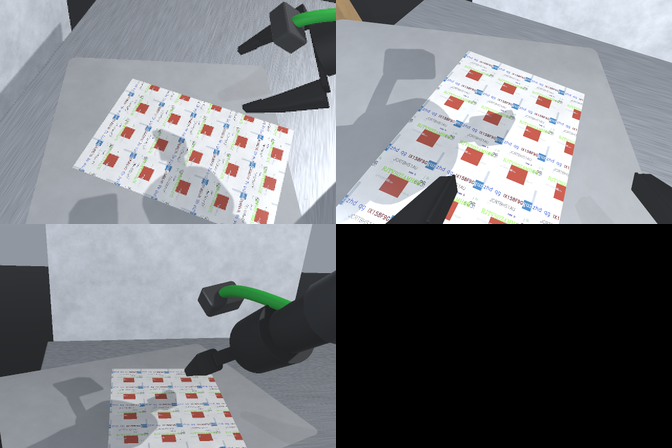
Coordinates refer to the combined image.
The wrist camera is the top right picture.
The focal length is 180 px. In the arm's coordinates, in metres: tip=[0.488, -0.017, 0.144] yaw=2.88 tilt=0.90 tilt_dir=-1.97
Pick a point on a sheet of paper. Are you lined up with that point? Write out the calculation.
Sheet of paper: at (480, 143)
Where the gripper would land if lowered vertically: (515, 204)
Gap right in the image ≈ -0.045 m
Gap up in the image ≈ 0.069 m
Image right, in the arm's axes = (cos(yaw), sin(yaw)) = (cos(2.88), sin(2.88)) = (-0.966, 0.259)
Image up, in the arm's axes = (-sin(yaw), cos(yaw)) = (-0.259, -0.966)
Move = gap right × image right + gap up × image up = -0.045 × (-0.966, 0.259) + 0.069 × (-0.259, -0.966) = (0.026, -0.078) m
Goal = tip + move = (0.488, -0.017) + (0.026, -0.078) = (0.514, -0.095) m
Length of the move = √(0.026² + (-0.078)²) = 0.082 m
Lined up (within 0.02 m)? 0.082 ≥ 0.02, so no
